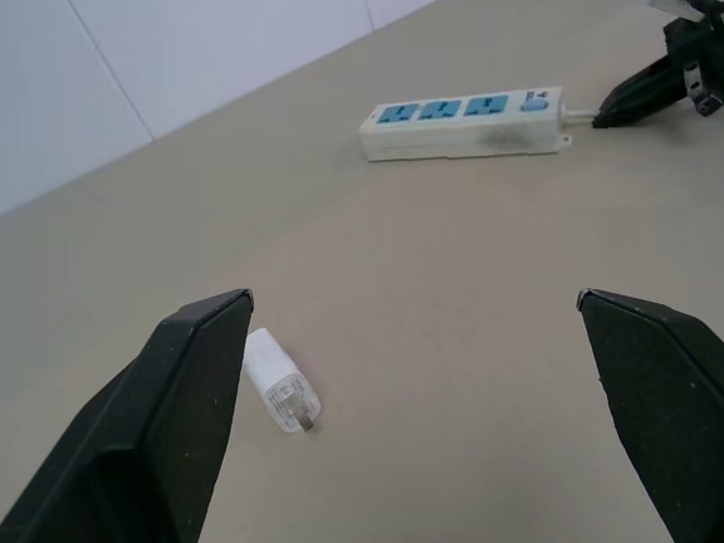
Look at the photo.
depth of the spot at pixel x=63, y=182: 25.0in
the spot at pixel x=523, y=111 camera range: 15.5in
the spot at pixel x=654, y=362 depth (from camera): 3.0in
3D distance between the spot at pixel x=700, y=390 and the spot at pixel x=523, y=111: 14.5in
